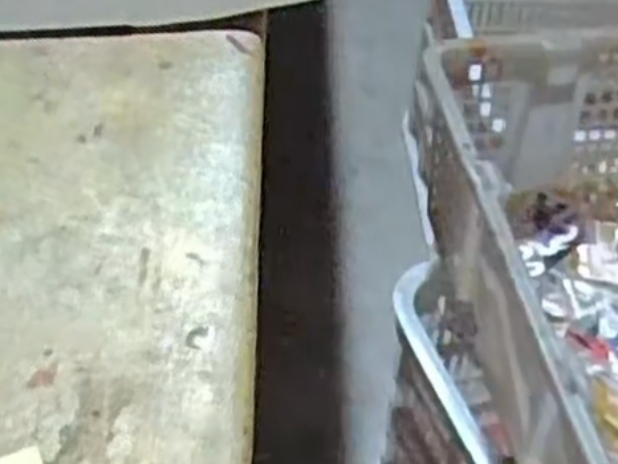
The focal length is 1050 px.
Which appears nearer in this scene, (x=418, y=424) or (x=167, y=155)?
(x=167, y=155)

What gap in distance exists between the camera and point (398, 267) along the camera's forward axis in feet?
4.230

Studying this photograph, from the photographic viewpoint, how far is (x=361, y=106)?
151.2 centimetres

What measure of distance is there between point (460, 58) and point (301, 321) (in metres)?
0.455

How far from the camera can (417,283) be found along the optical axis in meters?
0.894

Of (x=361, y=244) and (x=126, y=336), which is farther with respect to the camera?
(x=361, y=244)

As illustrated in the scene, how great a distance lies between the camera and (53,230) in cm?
34.7

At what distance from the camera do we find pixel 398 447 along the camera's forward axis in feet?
3.352

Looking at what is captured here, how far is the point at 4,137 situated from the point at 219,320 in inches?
4.44

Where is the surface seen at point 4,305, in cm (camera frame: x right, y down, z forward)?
(-9.4, 2.3, 32.3)

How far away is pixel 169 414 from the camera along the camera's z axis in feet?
0.994

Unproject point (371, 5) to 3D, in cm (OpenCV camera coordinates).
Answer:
(9.5, -34.2, 157.8)

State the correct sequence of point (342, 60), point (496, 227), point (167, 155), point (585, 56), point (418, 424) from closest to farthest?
point (167, 155)
point (496, 227)
point (585, 56)
point (418, 424)
point (342, 60)

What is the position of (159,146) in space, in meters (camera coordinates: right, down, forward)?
(-0.054, -0.031, 0.378)

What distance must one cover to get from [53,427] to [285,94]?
1.119 metres

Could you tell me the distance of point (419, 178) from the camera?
56.81 inches

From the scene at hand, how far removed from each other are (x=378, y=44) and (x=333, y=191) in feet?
1.079

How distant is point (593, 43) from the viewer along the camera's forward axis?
0.852 metres

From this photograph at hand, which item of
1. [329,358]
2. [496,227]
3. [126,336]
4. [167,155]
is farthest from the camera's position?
[329,358]

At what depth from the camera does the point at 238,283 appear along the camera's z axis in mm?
335

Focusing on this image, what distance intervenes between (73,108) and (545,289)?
574mm

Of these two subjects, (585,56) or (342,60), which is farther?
(342,60)

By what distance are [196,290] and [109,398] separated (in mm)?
45
